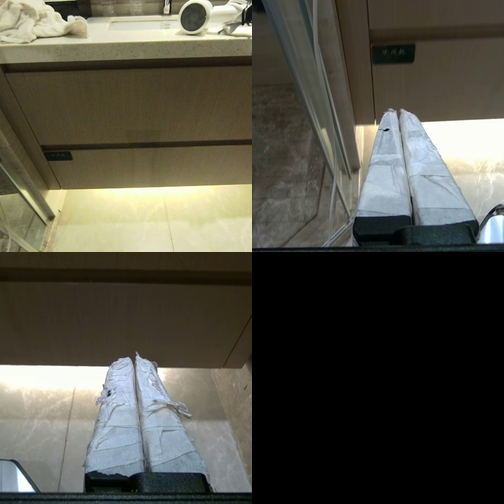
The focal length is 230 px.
- the drawer seen at <71, 322> compared to the surface at <28, 483>, nearer: surface at <28, 483>
- distance camera to the surface at <116, 290> (centimetres): 51
- range the surface at <28, 483> to the drawer seen at <71, 322> (centimetres): 39
- depth at the surface at <17, 485> (centimetres): 44
- depth of the surface at <5, 357> (centimetres): 66
- extra camera distance the surface at <184, 397> compared to the surface at <248, 378> (centimetres): 20
- the surface at <246, 465> depth from viewpoint (centimetres): 73
- Euclidean the surface at <116, 290>–the surface at <248, 378> (centimetres): 50
